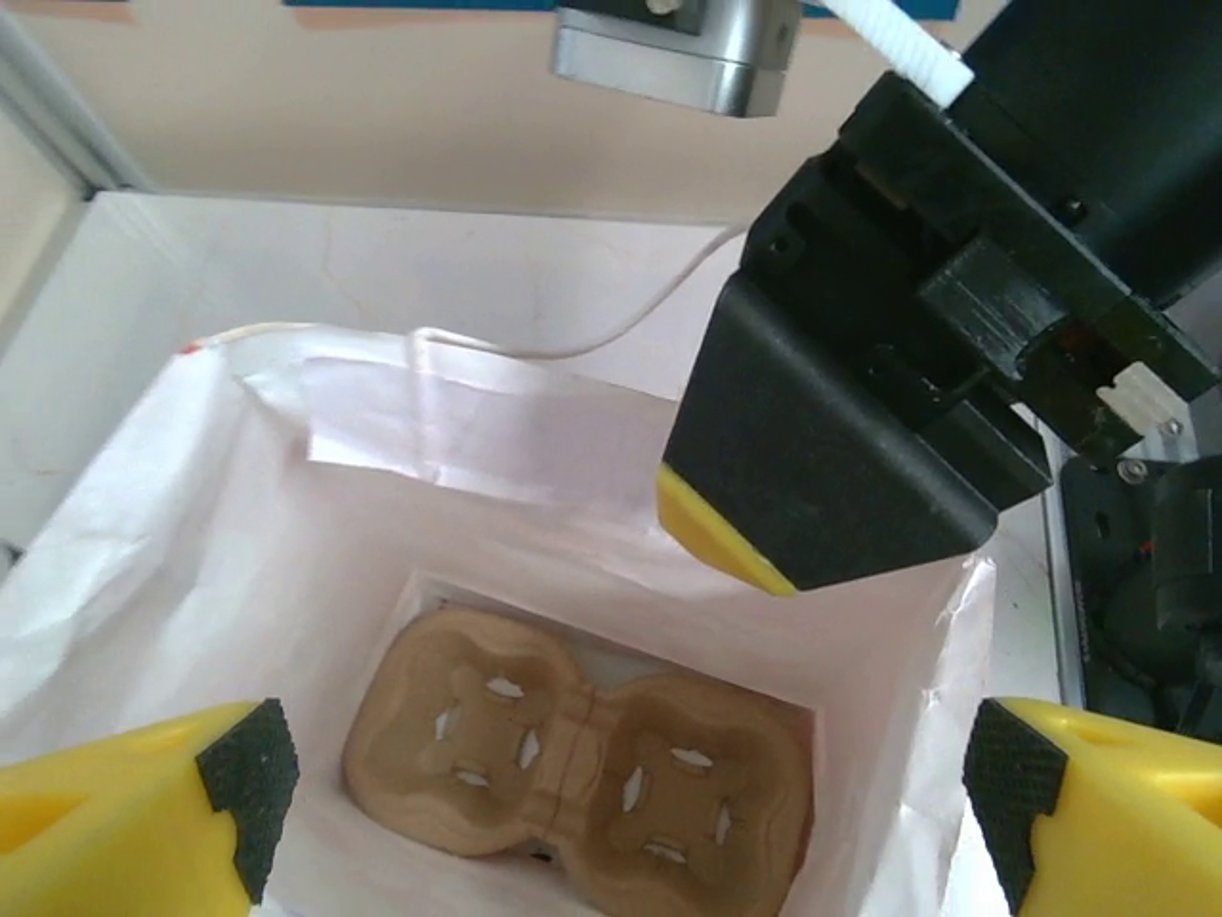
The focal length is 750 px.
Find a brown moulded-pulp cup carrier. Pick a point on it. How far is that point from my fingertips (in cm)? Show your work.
Where the fingertips would meet: at (624, 737), depth ≈ 9.4 cm
Brown moulded-pulp cup carrier: at (573, 763), depth ≈ 36.4 cm
Forward = object depth − fingertip depth = 36.4 − 9.4 = 27.0 cm
Right of the fingertips ≈ -2.0 cm
Down from the fingertips ≈ 11.4 cm
Distance = √(forward² + right² + down²) = √(27.0² + (-2.0)² + 11.4²) = 29.4 cm
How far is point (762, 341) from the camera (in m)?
0.120
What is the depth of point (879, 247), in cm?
11.2
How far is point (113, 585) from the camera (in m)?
0.195
